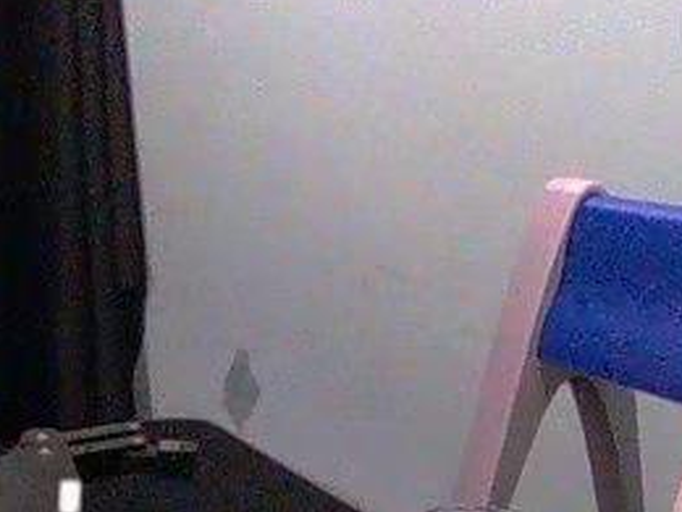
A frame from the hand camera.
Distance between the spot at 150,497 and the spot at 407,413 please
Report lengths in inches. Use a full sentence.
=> In the real scene, the spot at 150,497 and the spot at 407,413 are separated by 8.9 inches, point to point.
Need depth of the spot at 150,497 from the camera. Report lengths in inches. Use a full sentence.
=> The camera is separated from the spot at 150,497 by 31.2 inches.
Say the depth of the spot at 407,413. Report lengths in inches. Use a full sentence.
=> The z-distance from the camera to the spot at 407,413 is 27.8 inches.
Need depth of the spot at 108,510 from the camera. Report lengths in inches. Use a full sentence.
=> In this image, the depth of the spot at 108,510 is roughly 30.2 inches.
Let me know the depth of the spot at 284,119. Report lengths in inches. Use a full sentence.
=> The spot at 284,119 is at a depth of 31.8 inches.
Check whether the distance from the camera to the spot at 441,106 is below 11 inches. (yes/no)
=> no
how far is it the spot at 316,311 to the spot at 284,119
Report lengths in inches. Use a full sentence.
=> In the real scene, the spot at 316,311 and the spot at 284,119 are separated by 5.8 inches, point to point.
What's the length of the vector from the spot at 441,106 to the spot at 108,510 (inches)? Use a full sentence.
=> As the crow flies, the spot at 441,106 to the spot at 108,510 is 15.2 inches.
